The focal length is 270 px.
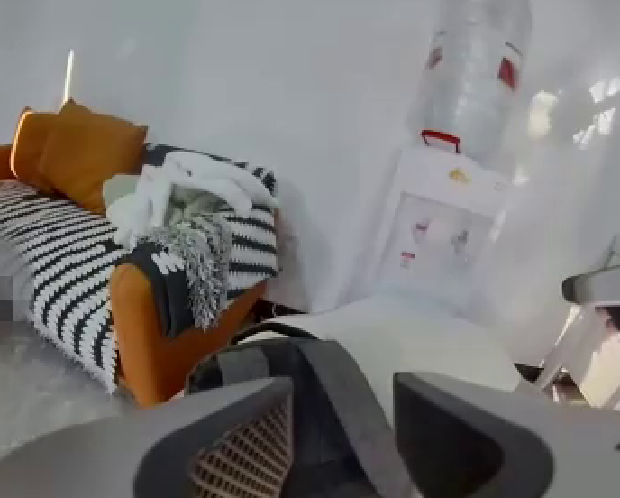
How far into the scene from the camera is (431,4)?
638mm

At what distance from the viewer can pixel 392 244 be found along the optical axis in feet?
2.108

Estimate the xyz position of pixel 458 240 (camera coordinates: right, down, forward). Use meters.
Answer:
(0.355, -0.019, 0.597)

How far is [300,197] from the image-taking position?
3.168ft

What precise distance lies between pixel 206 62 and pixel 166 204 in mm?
607

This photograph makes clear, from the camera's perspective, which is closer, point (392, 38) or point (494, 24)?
point (494, 24)

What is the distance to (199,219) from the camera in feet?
1.984

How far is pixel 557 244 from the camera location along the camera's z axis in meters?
0.800

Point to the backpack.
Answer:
(341, 484)

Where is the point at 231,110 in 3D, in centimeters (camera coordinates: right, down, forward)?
(-29.0, -50.1, 91.2)

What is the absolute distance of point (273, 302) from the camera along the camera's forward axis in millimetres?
1145

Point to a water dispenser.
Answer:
(458,177)

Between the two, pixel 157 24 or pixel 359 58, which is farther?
pixel 157 24

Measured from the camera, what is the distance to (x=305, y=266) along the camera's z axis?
105.3 cm

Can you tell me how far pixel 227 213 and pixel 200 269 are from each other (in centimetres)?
21.8

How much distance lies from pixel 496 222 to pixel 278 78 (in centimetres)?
81.0

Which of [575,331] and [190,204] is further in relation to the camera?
[575,331]

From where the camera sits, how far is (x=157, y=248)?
46.4 cm

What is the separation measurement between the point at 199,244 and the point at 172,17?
1.013 metres
